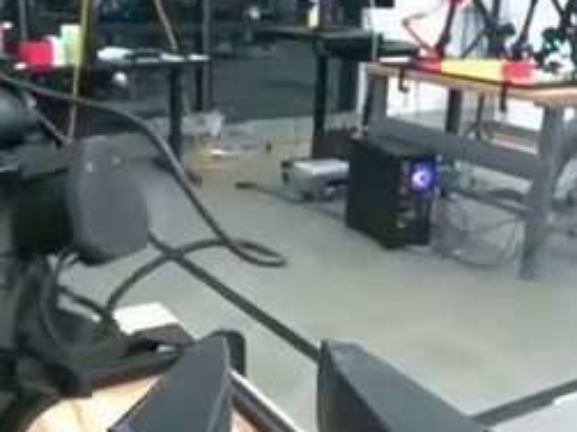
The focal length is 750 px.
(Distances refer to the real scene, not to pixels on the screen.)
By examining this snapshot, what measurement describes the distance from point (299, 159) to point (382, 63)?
111.3cm

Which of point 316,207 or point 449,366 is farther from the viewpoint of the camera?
point 316,207

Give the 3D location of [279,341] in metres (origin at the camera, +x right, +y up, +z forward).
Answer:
(-0.041, -0.460, 2.750)

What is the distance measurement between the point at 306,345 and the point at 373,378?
8.748 feet

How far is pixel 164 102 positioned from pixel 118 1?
736mm

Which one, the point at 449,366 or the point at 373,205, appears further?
the point at 373,205

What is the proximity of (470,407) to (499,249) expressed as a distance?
143.7cm

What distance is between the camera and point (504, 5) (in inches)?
160.82

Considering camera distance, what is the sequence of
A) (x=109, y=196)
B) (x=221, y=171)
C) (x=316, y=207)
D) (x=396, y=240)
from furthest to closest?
1. (x=221, y=171)
2. (x=316, y=207)
3. (x=396, y=240)
4. (x=109, y=196)

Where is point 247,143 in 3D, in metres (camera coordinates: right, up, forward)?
(-0.311, 0.516, 5.400)

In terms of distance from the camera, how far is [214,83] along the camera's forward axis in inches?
212.20

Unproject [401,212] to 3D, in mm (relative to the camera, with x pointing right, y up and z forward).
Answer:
(522, 14, 3632)

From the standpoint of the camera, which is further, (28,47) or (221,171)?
(221,171)

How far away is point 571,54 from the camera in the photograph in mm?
3558

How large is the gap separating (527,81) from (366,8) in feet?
3.55

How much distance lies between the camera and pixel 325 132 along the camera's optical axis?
189.24 inches

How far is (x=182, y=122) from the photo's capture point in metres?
5.24

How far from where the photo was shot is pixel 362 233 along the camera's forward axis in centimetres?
387.2

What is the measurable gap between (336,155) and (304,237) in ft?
3.46

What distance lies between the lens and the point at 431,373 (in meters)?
2.58

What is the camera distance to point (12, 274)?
1.444 ft

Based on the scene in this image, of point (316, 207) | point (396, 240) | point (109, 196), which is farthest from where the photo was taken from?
point (316, 207)

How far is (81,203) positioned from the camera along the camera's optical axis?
422 millimetres
